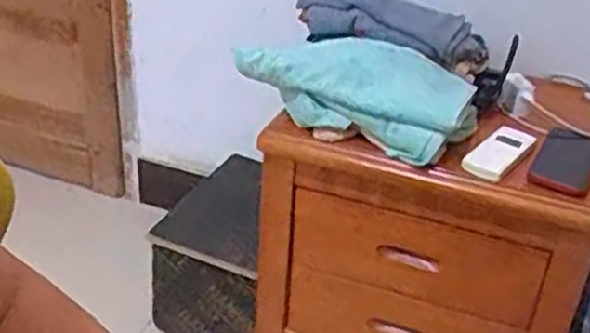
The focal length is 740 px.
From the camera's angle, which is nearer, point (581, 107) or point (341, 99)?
point (341, 99)

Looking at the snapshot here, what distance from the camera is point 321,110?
102.4 centimetres

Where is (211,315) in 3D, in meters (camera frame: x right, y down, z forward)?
(-0.149, 0.266, 1.313)

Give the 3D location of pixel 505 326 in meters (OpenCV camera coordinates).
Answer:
(0.307, 0.232, 1.066)

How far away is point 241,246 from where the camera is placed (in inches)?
64.39

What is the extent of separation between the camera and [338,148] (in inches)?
40.87

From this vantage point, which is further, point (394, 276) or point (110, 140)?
point (110, 140)

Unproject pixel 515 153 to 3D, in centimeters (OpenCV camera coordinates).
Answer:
(29.7, -1.7, 99.0)

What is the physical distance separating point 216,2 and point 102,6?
9.87 inches

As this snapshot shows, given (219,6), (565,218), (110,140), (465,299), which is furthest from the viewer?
(110,140)

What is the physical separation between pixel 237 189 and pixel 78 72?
18.10 inches

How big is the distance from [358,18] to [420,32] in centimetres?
9.9

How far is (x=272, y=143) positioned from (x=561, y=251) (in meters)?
0.423

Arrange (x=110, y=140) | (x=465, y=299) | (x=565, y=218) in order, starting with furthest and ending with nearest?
(x=110, y=140), (x=465, y=299), (x=565, y=218)

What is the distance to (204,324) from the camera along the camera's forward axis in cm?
132.6

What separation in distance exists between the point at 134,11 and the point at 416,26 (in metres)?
0.670

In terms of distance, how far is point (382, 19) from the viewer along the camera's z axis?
1133 millimetres

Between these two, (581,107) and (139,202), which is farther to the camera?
(139,202)

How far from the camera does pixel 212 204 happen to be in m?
1.649

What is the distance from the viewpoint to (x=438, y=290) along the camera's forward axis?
1.089 meters

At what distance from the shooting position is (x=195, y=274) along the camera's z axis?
4.272 feet

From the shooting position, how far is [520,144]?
1010mm

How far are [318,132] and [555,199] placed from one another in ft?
1.085
